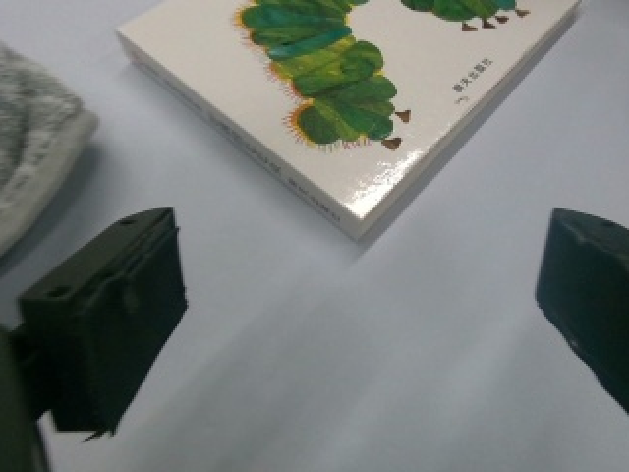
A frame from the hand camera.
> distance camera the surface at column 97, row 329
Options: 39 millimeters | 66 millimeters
66 millimeters
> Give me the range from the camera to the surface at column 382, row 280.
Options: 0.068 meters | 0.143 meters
0.143 meters
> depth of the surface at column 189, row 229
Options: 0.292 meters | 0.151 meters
0.151 meters
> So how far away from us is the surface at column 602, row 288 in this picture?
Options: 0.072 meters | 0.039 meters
0.072 meters
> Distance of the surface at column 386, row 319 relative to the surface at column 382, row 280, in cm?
1.4 centimeters
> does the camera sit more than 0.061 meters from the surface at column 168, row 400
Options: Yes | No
Yes
